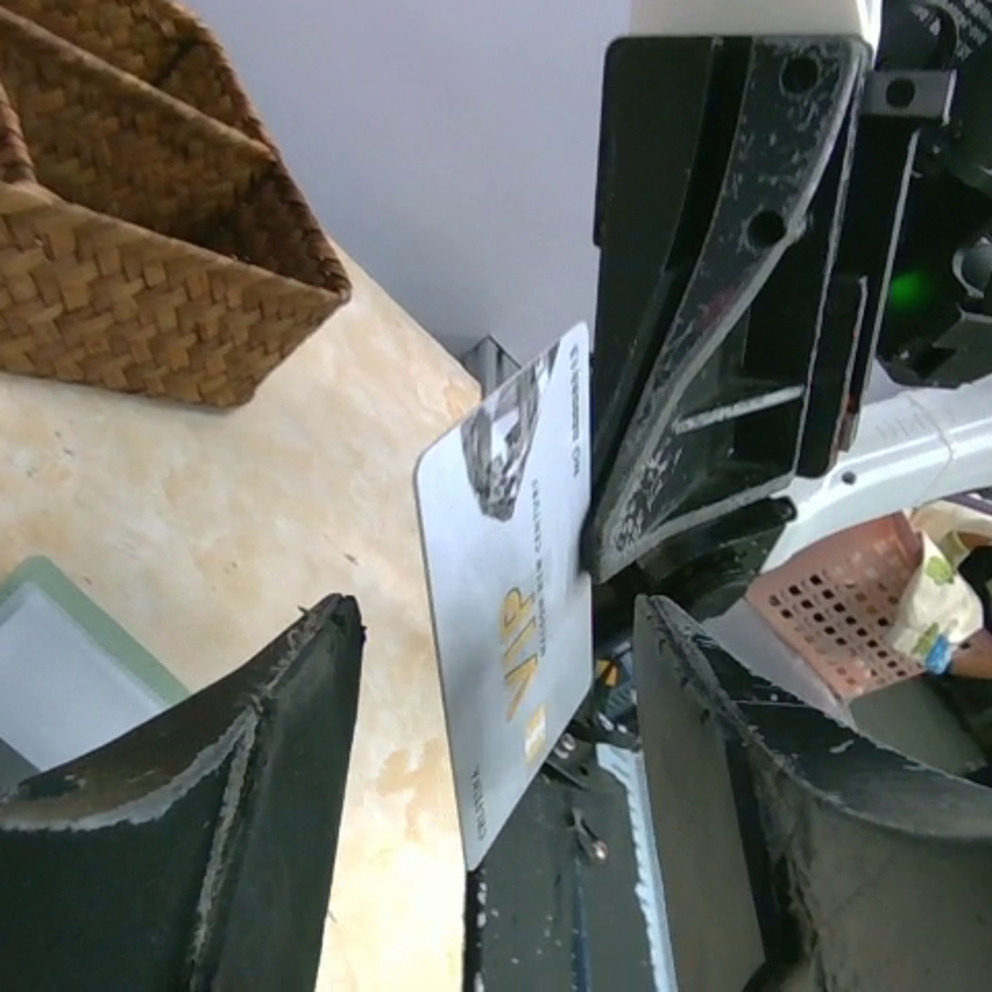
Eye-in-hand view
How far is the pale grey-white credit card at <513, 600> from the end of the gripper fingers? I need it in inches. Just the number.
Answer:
0.2
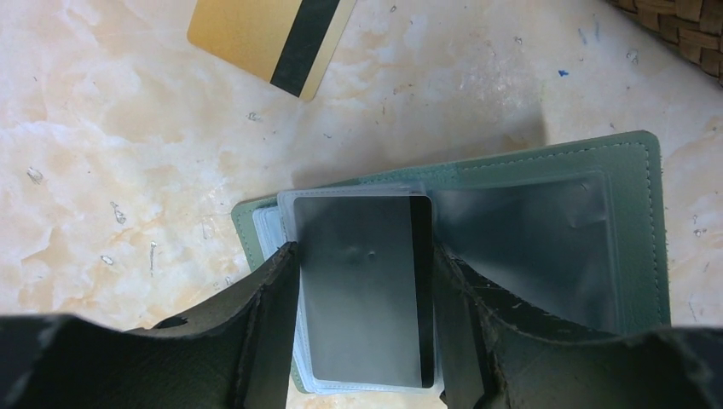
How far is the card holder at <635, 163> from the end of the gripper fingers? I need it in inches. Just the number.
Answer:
3.8
